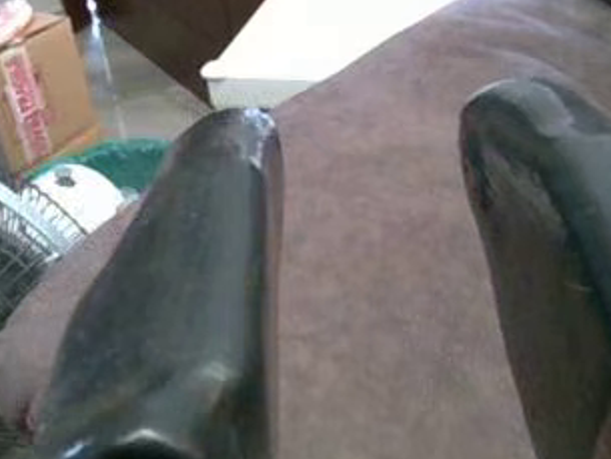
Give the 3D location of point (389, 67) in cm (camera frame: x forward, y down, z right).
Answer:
(60.1, -12.3, 6.3)

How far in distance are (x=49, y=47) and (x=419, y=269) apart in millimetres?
857

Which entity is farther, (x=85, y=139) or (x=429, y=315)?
(x=85, y=139)

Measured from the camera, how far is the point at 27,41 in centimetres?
109.6

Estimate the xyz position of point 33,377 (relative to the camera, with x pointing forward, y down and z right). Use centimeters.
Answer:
(40.9, 7.4, -13.8)

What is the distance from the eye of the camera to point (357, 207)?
1.517 feet

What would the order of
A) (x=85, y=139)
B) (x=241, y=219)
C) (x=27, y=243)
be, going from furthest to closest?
(x=85, y=139) > (x=27, y=243) > (x=241, y=219)

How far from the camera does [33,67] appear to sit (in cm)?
111.0

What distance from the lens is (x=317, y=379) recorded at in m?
0.39

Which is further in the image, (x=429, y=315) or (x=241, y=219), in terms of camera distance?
(x=429, y=315)

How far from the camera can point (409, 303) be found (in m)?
0.43

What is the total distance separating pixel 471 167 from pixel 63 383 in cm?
5.2

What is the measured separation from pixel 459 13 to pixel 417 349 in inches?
14.74

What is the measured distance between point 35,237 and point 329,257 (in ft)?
0.84

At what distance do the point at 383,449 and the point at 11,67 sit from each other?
88.5 cm

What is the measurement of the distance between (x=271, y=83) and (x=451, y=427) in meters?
0.75

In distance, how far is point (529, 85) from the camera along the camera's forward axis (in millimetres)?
89

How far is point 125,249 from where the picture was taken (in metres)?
0.07

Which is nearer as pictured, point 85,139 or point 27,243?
point 27,243

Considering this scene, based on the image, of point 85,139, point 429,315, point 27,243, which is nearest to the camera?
point 429,315

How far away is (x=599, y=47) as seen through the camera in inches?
25.46

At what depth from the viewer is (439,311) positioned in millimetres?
433

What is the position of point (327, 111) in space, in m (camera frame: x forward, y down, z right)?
(0.545, -0.082, 0.015)
